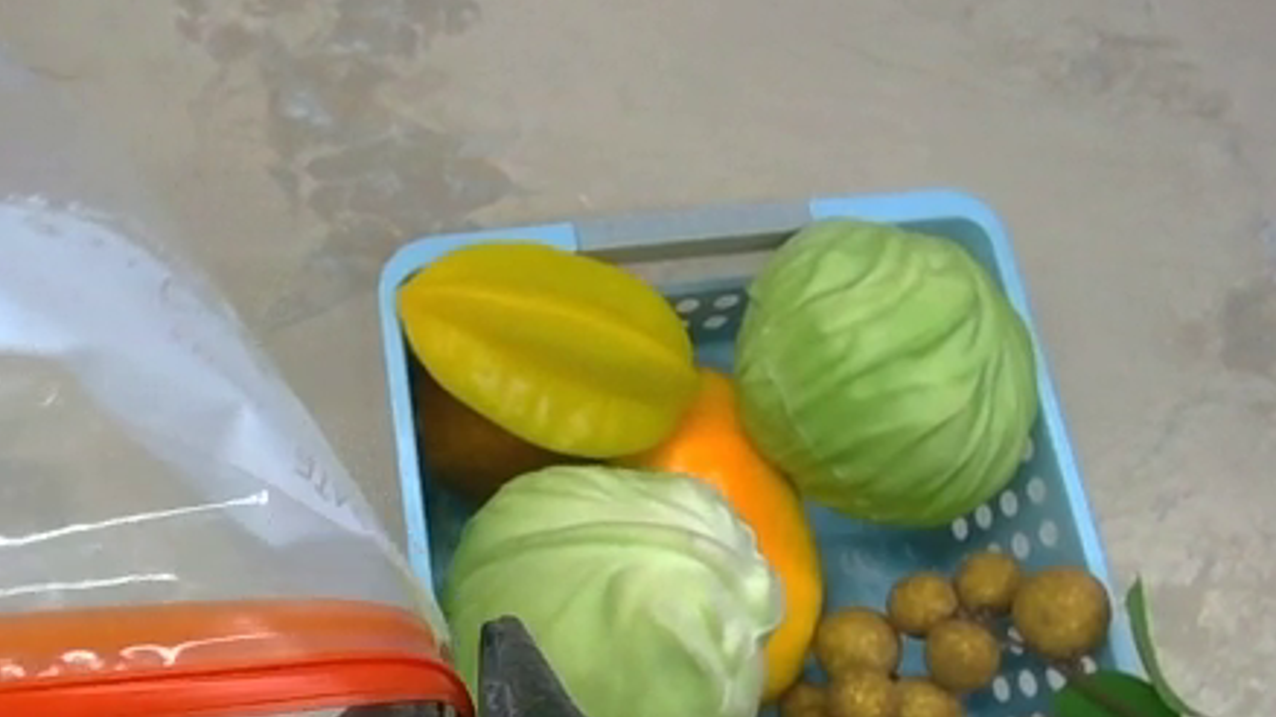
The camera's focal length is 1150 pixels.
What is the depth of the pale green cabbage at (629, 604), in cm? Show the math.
Actual span ≈ 9.0 cm
Edges: (467, 530), (764, 666)
Apparent span = sqrt((764 - 467)^2 + (666 - 530)^2) = 327 px
Depth = focal length * actual span / apparent span = 1150 * 9.0 / 327 = 31.7 cm
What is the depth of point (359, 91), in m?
0.469
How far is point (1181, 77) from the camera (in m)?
0.502
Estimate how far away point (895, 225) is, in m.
0.378
